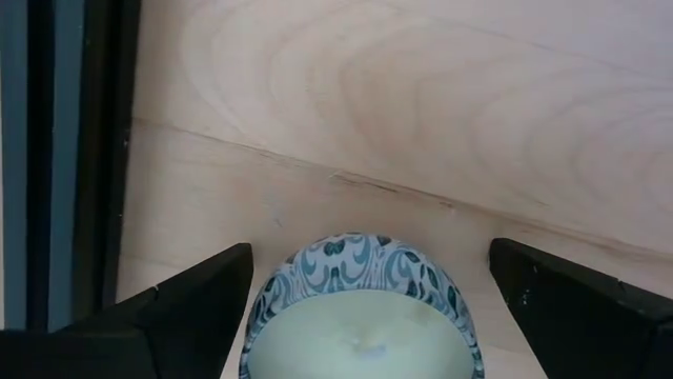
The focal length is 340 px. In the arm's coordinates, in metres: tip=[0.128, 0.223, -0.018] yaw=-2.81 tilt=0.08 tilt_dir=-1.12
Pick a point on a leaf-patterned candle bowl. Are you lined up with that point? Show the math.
Leaf-patterned candle bowl: at (353, 262)
Spot straight below the gripper: (370, 252)
Gap right in the picture ≈ -0.006 m
Gap up in the picture ≈ 0.010 m, after correcting for the viewing angle (in raw pixels, the point is below the landing spot)
Picture right, in the arm's axes = (cos(yaw), sin(yaw)) = (cos(-2.81), sin(-2.81)) = (-0.946, -0.326)
Picture up, in the arm's axes = (-sin(yaw), cos(yaw)) = (0.326, -0.946)
Move = gap right × picture right + gap up × picture up = -0.006 × (-0.946, -0.326) + 0.010 × (0.326, -0.946) = (0.009, -0.008) m
Goal = tip + move = (0.128, 0.223) + (0.009, -0.008) = (0.137, 0.215) m
Length of the move = √(0.009² + (-0.008)²) = 0.012 m
Lined up (within 0.02 m)? 0.012 < 0.02, so yes
